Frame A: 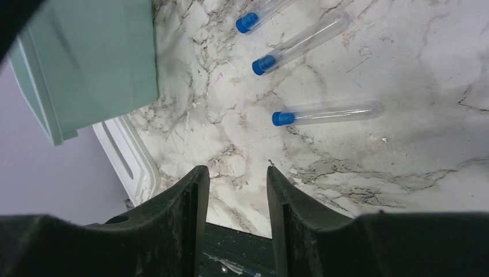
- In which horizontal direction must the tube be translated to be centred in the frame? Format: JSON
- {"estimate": "left"}
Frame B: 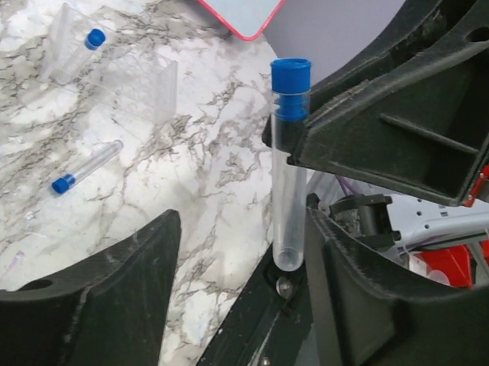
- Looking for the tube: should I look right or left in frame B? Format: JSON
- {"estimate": "left"}
